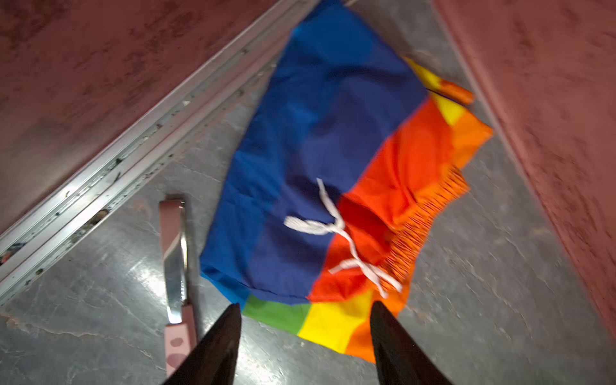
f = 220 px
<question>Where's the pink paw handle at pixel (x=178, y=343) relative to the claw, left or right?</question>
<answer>The answer is left.</answer>
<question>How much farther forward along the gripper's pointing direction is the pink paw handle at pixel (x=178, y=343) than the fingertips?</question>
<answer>Still 6.9 centimeters.</answer>
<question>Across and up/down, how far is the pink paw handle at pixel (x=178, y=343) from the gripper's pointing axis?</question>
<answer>Go 12.5 centimeters left and 13.6 centimeters down.</answer>
